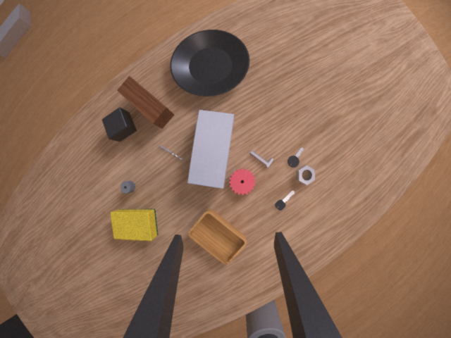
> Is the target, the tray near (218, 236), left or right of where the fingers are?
left
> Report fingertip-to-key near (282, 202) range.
253 mm
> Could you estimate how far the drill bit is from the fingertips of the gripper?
276 mm
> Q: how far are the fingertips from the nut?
274 mm
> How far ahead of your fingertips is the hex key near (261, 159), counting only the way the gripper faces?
236 mm
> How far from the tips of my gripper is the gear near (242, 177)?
227 mm
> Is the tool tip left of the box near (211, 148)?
no
